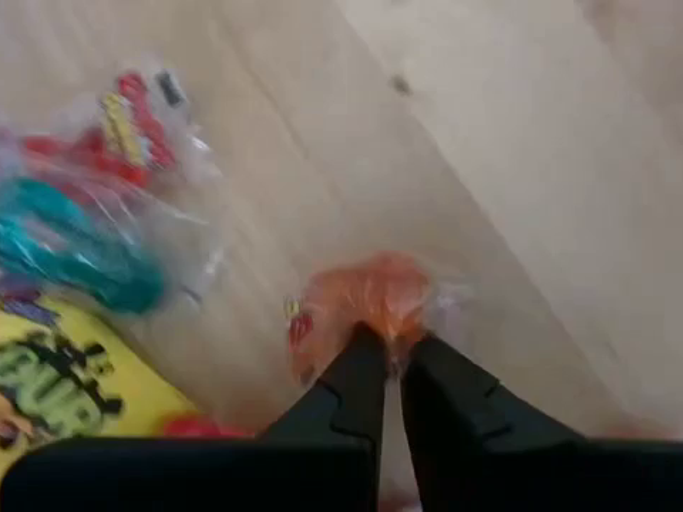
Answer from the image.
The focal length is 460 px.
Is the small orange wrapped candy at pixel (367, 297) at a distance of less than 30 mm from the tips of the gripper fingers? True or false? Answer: True.
